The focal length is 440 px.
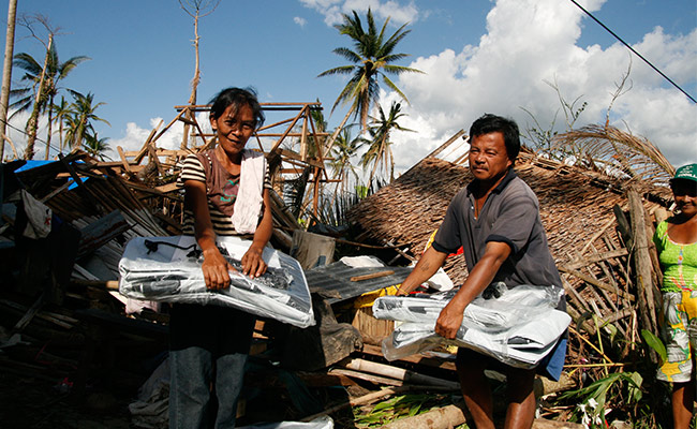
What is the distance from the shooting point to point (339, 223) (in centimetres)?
1098

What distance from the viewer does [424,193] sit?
28.1ft

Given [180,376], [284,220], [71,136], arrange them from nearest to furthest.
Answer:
1. [180,376]
2. [284,220]
3. [71,136]

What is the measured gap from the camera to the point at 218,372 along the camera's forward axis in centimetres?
197

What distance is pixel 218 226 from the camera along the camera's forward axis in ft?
6.84

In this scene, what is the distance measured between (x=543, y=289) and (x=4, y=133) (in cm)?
1343

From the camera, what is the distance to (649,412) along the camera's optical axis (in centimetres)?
362

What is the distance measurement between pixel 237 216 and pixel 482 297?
4.12 feet

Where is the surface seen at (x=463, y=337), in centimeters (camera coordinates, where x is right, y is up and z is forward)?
(52, -55, 197)

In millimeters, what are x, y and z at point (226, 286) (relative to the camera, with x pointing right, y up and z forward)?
(-500, -297, 1810)

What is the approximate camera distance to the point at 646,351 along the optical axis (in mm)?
3711

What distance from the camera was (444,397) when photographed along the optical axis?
140 inches

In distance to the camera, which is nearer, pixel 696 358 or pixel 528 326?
pixel 528 326

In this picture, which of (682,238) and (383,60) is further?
(383,60)

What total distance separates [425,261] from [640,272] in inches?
111

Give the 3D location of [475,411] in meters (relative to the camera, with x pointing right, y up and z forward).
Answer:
(0.70, -1.09, 2.45)

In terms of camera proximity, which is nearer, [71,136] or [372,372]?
[372,372]

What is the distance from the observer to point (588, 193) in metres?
6.01

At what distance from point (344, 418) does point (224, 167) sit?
218 centimetres

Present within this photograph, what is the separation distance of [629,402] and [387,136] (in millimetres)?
29161

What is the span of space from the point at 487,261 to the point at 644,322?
292 cm

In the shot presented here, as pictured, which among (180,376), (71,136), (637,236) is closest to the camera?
(180,376)

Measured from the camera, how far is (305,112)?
1002 centimetres
